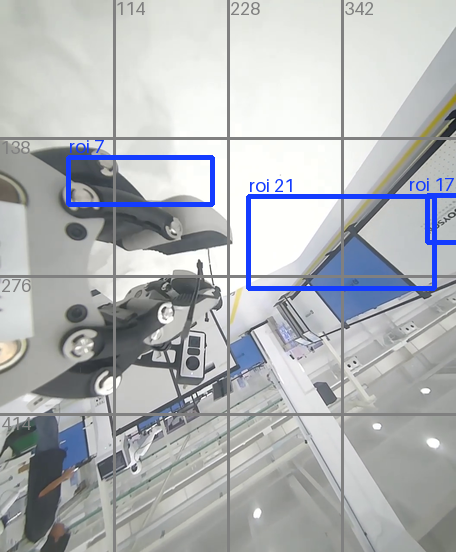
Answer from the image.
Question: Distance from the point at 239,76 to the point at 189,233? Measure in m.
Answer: 0.19m

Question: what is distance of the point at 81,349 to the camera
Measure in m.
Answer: 0.06m

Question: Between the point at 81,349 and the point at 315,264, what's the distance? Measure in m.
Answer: 3.29m

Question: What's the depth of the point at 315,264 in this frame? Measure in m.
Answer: 2.96m

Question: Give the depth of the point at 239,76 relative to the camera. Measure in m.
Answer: 0.19m

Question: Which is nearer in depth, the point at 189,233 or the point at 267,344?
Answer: the point at 189,233

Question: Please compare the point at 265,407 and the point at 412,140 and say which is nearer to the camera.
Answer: the point at 412,140

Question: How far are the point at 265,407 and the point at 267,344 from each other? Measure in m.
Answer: 1.70m

